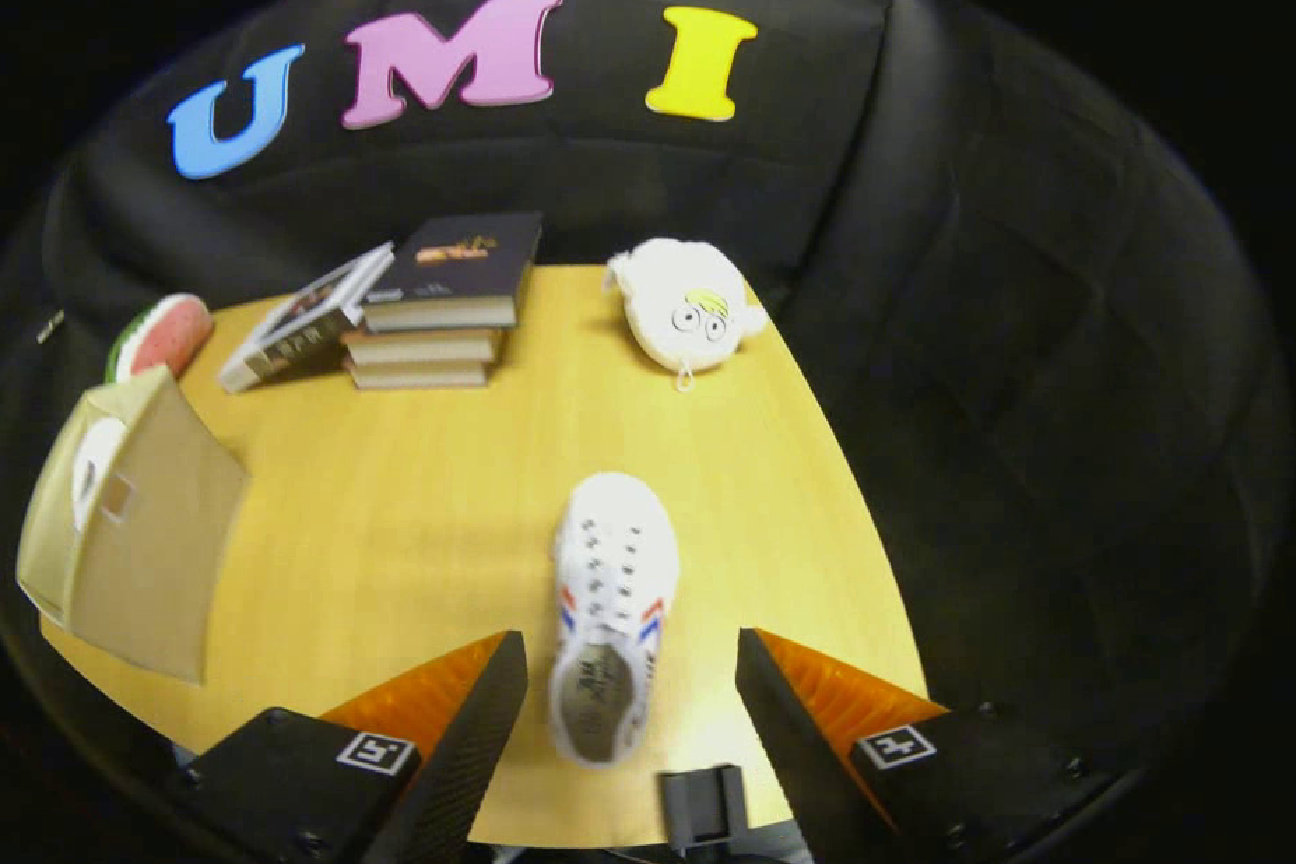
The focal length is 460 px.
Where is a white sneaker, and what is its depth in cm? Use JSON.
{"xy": [610, 599], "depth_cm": 26.7}
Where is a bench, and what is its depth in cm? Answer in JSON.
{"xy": [400, 529], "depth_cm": 35.8}
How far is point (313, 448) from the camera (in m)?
0.41
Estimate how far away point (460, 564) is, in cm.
34.3
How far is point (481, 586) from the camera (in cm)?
33.2
